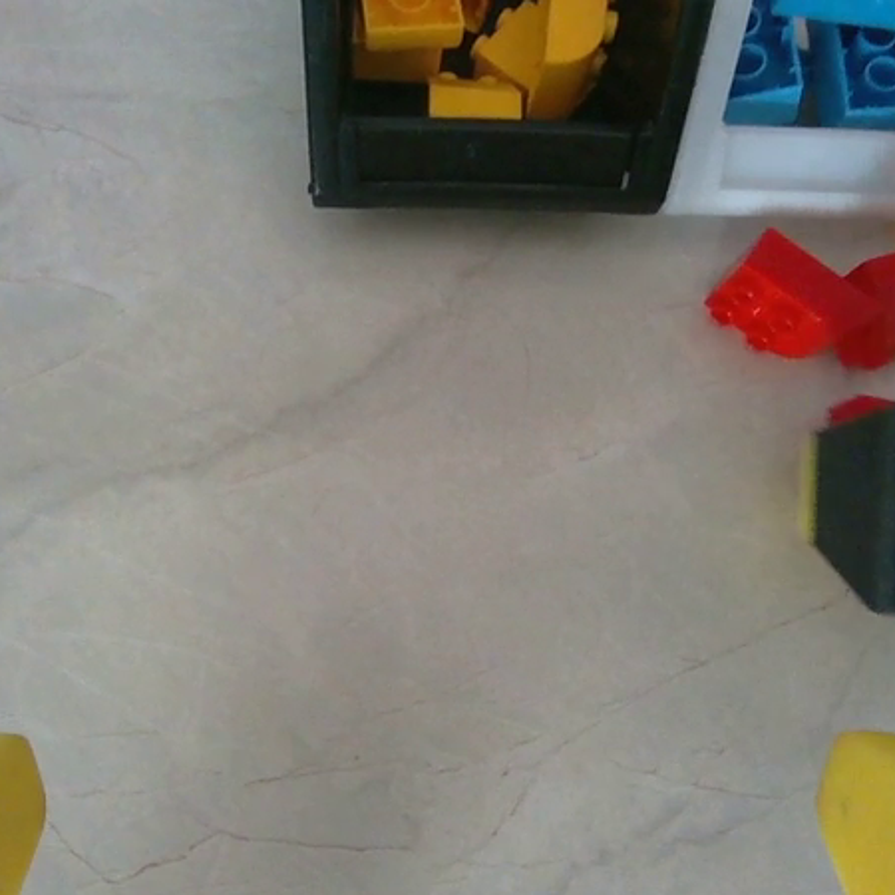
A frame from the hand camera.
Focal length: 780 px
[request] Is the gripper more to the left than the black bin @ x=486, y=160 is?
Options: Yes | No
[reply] Yes
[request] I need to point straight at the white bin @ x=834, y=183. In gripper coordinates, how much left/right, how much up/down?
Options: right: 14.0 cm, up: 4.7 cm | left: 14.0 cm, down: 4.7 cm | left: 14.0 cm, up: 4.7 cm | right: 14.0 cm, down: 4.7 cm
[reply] right: 14.0 cm, up: 4.7 cm
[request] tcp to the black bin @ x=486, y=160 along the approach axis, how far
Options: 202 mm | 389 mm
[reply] 202 mm
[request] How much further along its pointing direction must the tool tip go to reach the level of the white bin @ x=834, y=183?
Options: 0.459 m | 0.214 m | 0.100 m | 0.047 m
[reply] 0.214 m
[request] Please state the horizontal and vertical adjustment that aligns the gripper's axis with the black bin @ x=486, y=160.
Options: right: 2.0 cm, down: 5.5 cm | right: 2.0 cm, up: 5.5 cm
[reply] right: 2.0 cm, up: 5.5 cm
